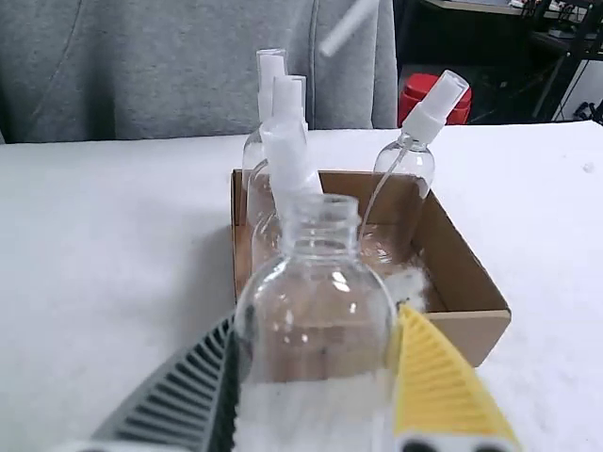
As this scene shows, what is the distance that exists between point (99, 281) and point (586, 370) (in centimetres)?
32.6

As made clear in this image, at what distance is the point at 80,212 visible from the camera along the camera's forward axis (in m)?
0.347

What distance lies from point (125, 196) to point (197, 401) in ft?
0.988

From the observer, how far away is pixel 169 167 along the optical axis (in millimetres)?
412

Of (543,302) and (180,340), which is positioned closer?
(180,340)

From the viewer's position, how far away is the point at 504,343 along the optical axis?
284 mm

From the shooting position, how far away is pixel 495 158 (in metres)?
0.489

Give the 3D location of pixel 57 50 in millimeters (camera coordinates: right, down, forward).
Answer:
(-239, -170, 413)

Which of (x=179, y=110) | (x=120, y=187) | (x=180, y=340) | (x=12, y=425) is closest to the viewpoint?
(x=12, y=425)

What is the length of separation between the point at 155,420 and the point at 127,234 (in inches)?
10.11

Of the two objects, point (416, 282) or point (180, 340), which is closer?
point (180, 340)

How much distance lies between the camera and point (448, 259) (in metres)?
0.291

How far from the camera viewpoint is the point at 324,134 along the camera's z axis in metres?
0.500

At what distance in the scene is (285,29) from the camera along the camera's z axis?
436 mm

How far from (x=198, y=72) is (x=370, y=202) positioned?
247 mm

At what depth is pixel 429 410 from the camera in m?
0.105

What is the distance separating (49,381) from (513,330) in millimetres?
289

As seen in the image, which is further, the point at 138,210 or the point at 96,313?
the point at 138,210

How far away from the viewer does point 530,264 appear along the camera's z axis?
35.2cm

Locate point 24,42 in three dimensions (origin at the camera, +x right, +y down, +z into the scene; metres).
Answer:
(-0.265, -0.174, 0.403)

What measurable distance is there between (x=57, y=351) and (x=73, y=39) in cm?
30.9

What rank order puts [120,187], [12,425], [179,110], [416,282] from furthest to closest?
[179,110] > [120,187] > [416,282] > [12,425]

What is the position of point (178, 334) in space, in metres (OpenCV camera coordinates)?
(-0.077, 0.067, 0.261)
